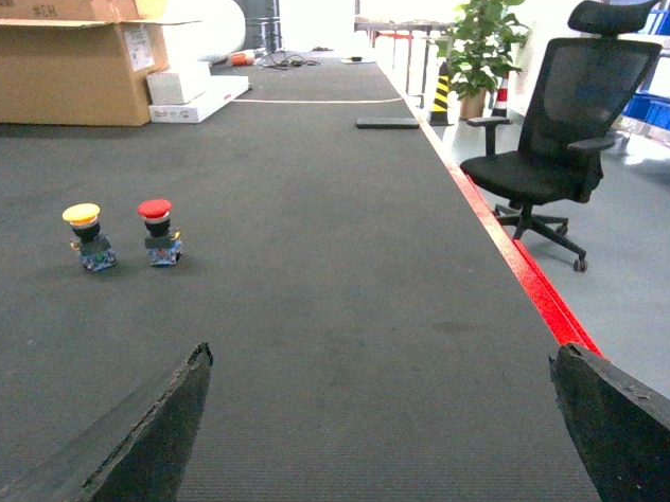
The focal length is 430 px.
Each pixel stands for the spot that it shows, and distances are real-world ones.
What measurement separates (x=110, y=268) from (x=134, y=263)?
1.07 inches

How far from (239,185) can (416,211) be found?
0.33 m

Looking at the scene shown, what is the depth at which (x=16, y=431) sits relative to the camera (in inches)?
12.99

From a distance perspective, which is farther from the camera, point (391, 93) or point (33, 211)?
point (391, 93)

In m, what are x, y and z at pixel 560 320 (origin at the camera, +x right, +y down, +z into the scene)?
(0.240, 0.074, 0.447)

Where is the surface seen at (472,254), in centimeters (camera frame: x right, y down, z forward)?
(18.6, 0.5, 57.2)

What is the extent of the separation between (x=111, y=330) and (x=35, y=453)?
0.445 ft

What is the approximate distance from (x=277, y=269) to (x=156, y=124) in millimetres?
840

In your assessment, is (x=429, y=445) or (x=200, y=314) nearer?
(x=429, y=445)

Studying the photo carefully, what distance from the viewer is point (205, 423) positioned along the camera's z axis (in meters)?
0.34

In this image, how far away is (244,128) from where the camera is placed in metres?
1.13

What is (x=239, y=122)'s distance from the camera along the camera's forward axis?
1184mm

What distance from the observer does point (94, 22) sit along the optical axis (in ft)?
3.14

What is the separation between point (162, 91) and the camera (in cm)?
114.9

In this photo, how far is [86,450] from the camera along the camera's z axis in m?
0.07

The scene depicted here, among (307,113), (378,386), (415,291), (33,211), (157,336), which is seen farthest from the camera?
(307,113)

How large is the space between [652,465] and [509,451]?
0.28m

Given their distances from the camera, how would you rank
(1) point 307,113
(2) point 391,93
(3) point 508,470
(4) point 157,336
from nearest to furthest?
(3) point 508,470, (4) point 157,336, (1) point 307,113, (2) point 391,93

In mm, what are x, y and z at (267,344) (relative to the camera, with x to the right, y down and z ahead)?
(-65, 92, 412)

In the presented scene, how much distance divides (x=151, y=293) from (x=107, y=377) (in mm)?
127

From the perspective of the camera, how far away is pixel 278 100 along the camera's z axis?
1454mm

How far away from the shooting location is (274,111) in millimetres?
1306
